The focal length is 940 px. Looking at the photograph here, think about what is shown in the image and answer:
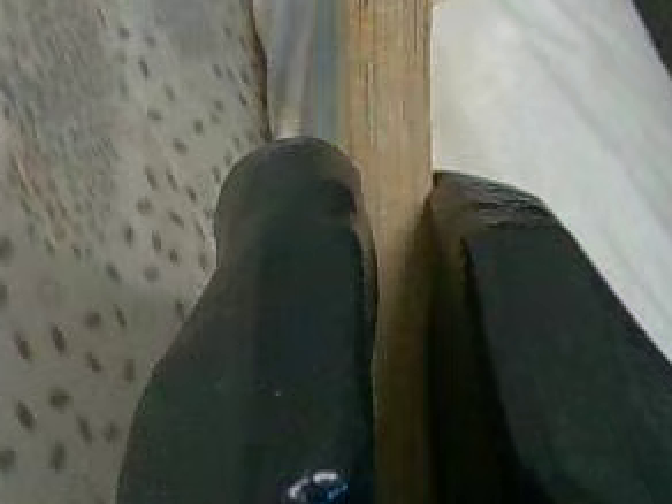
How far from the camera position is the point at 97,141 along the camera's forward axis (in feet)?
1.011

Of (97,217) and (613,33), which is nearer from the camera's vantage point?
(97,217)

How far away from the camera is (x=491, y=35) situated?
1.302 feet

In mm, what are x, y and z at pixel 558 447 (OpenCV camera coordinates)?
(14, 12, 62)

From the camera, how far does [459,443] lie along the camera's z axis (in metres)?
0.075

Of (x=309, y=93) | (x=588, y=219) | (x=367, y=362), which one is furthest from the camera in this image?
(x=309, y=93)

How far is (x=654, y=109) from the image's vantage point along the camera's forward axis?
1.387 feet

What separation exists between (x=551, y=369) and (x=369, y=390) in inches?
0.50

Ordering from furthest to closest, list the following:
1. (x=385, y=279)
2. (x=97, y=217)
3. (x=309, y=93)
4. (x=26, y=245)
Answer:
(x=309, y=93)
(x=97, y=217)
(x=26, y=245)
(x=385, y=279)

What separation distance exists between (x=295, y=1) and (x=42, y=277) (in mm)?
244

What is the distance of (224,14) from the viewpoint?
0.445m

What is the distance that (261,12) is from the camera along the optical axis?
18.74 inches

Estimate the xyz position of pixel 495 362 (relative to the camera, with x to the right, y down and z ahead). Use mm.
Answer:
(11, 7, 66)

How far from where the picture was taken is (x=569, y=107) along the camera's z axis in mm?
391

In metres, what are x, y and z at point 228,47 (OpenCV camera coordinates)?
(-0.051, -0.098, 0.439)

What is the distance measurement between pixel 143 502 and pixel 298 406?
0.038 ft

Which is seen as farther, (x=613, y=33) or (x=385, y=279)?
(x=613, y=33)

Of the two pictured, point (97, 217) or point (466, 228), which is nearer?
point (466, 228)

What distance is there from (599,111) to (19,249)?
0.828 feet

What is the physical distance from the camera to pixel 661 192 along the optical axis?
394mm

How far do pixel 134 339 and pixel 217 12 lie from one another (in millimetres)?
201

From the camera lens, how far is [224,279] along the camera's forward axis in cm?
7.4

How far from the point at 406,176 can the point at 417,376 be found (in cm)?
2.1
